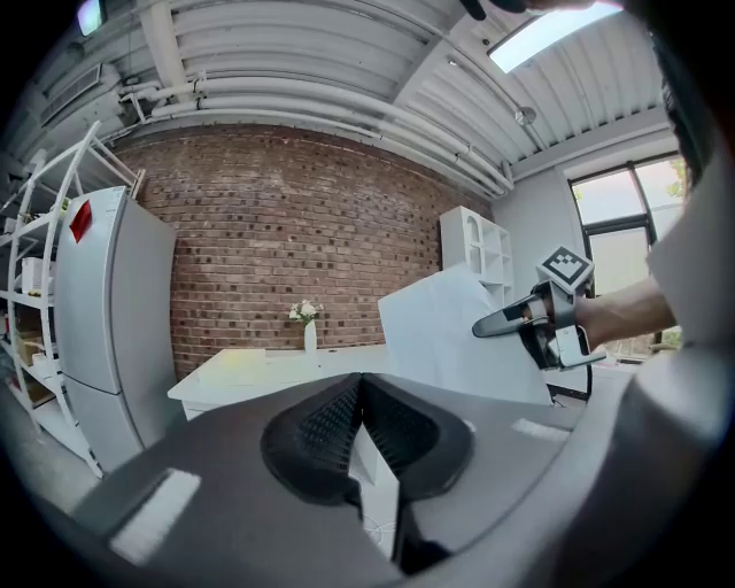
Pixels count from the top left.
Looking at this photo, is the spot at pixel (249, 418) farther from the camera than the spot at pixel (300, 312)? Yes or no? No
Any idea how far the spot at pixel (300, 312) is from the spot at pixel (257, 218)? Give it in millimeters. Roughly 723 millimeters
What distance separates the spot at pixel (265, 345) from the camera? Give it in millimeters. Roughly 1037 millimeters
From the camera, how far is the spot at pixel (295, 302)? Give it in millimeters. Roughly 1127 millimeters
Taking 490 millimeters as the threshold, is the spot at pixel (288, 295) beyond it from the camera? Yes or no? Yes
